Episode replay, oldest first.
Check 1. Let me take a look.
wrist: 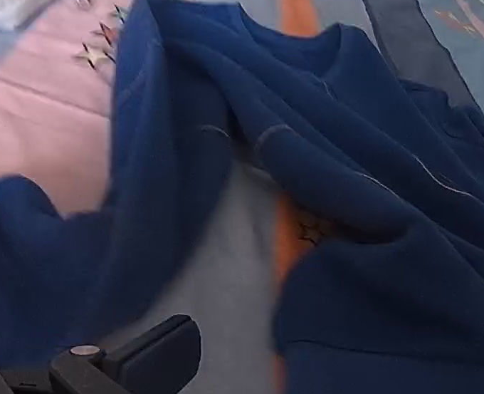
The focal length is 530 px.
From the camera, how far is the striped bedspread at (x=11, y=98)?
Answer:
13.2 in
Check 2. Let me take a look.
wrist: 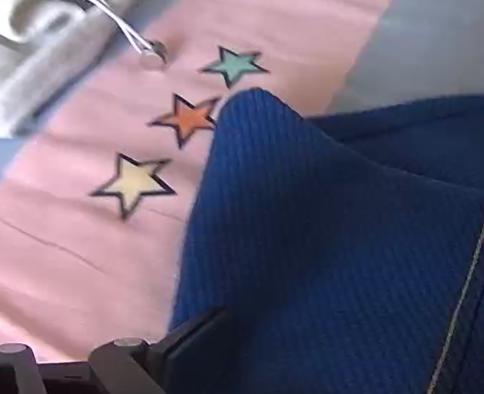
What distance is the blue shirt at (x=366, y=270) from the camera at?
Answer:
6.5 in
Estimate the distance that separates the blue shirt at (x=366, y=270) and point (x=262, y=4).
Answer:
8.1 in
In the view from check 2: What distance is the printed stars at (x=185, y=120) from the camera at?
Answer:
9.4 in
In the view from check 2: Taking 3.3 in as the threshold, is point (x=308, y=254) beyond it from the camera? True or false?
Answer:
true
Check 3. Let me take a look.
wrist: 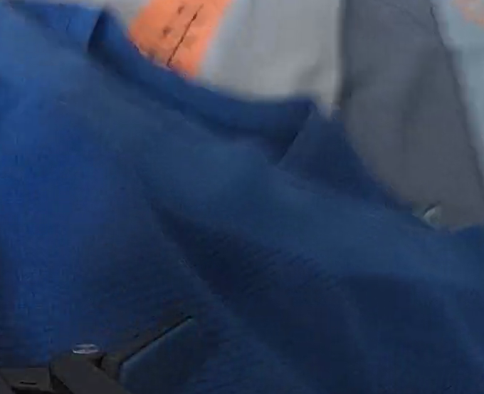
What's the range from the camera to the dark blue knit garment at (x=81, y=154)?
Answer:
7.4 in
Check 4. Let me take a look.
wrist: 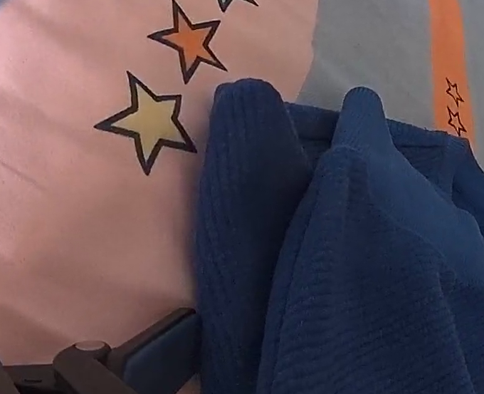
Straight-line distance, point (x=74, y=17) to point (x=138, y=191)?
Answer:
2.5 in
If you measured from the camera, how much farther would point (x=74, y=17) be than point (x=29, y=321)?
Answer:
1.6 in
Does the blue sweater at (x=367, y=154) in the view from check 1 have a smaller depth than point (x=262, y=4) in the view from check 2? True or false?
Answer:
false
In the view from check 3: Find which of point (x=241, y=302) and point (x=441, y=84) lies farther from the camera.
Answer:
point (x=441, y=84)
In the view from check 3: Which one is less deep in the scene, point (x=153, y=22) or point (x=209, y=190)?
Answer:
point (x=209, y=190)
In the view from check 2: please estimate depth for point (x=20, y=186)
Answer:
8.5 in
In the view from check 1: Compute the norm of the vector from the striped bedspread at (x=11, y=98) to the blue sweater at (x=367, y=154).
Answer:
10.7 in
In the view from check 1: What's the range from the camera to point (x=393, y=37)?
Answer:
29.2 in
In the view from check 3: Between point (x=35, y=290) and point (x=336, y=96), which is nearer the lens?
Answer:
point (x=35, y=290)
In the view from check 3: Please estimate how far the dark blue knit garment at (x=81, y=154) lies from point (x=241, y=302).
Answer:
3.1 in
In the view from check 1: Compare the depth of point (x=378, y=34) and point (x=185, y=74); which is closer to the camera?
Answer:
point (x=185, y=74)
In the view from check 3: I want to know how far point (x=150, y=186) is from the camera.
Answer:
8.0 in
